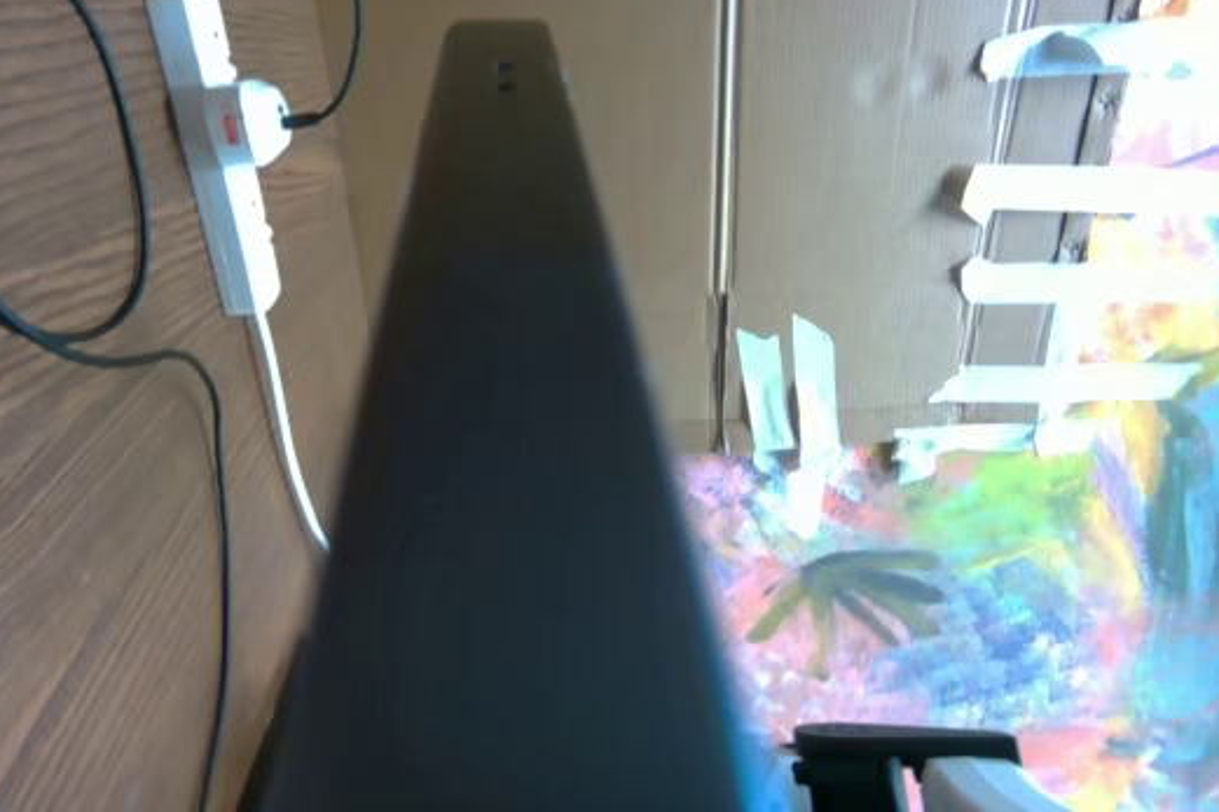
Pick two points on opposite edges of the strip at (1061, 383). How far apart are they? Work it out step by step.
True size ≈ 31.7 cm
Edge pixels: (943, 386), (1184, 381)
Size in pixels = √((1184 - 943)² + (386 - 381)²) = 241 px
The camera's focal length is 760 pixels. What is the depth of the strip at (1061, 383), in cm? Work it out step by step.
Depth = focal length × true size / size in pixels = 760 × 31.7 / 241 = 100.0 cm
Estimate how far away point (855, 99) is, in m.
0.861
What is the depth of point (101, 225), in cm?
38.8
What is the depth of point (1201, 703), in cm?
121.7
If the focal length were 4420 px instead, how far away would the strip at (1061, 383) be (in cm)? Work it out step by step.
Depth = focal length × true size / size in pixels = 4420 × 31.7 / 241 = 581.4 cm
